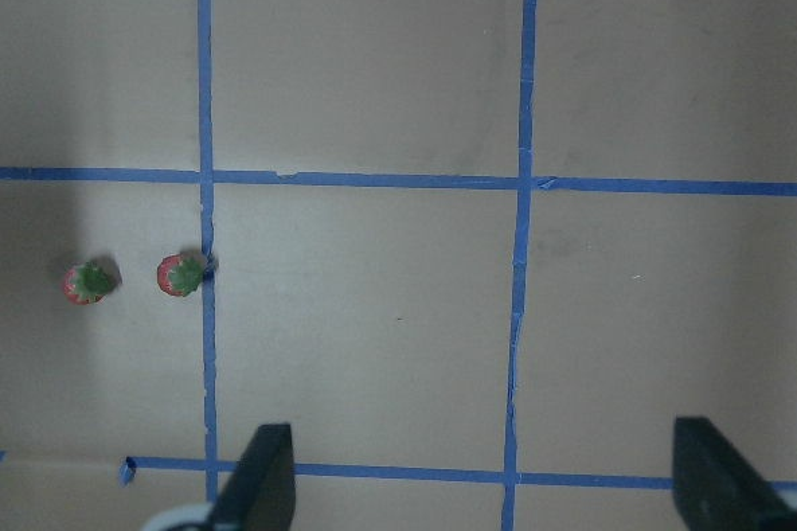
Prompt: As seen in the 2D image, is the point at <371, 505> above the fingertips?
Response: No

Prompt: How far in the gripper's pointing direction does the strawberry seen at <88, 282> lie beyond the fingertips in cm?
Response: 30.3 centimeters

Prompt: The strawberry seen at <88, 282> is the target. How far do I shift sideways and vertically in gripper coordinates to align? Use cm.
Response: Left 27.4 centimeters / down 2.8 centimeters

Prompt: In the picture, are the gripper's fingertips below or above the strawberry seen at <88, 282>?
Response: Below

